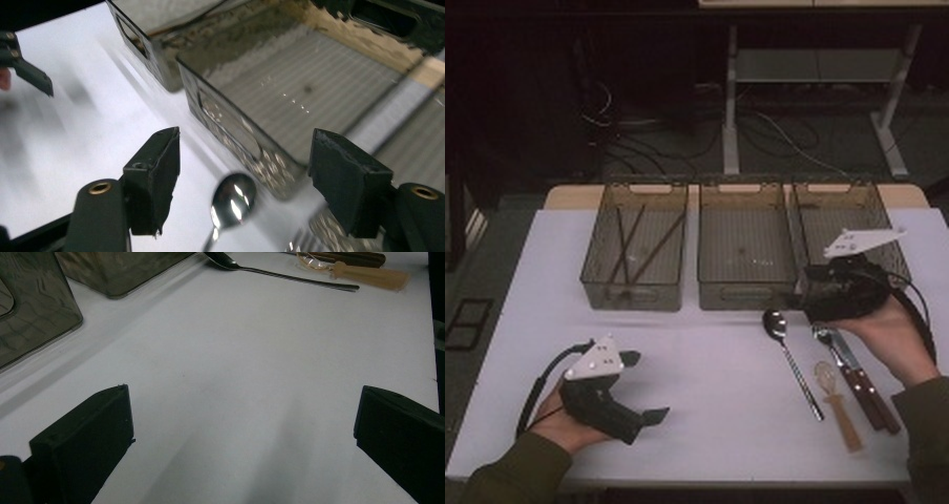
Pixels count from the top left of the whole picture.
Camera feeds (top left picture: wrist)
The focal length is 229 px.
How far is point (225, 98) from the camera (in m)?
0.177
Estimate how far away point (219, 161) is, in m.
0.230
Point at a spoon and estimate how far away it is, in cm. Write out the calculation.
Pixel: (228, 202)
Edge pixels: (211, 210), (248, 216)
Span in pixels = sqrt((248 - 211)^2 + (216 - 210)^2) = 37 px
Physical span ≈ 3.2 cm
Distance from the camera = focal length * physical span / span in pixels = 229 * 3.2 / 37 = 19.8 cm
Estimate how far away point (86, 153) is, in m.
0.243
